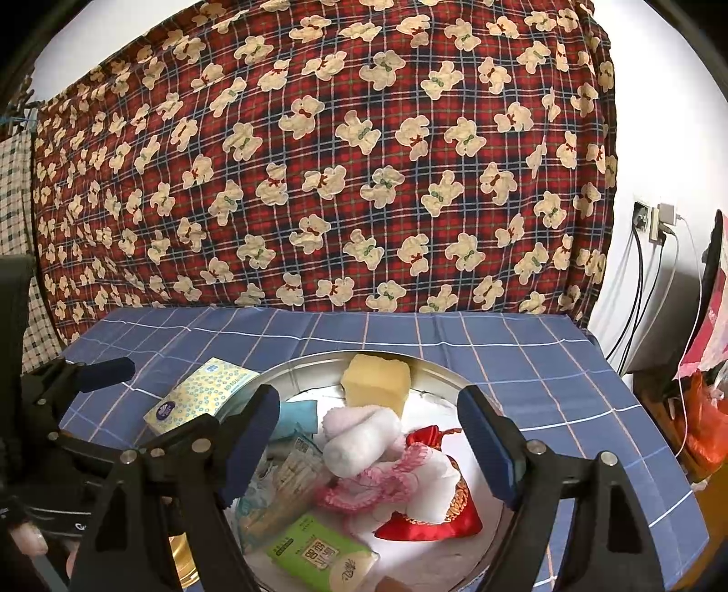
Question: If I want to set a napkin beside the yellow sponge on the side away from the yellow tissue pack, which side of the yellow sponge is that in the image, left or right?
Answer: right

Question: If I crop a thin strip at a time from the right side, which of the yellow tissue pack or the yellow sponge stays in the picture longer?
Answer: the yellow tissue pack

